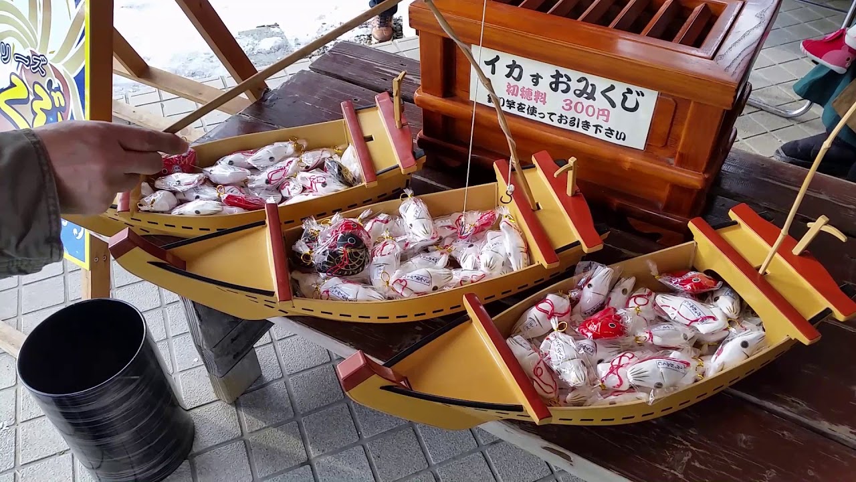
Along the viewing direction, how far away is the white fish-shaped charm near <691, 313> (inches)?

Approximately 39.4in.

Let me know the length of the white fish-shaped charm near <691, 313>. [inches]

Approximately 4.0in.

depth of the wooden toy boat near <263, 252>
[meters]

Approximately 1.081m.

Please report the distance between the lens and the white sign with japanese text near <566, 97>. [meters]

Approximately 1.139m.

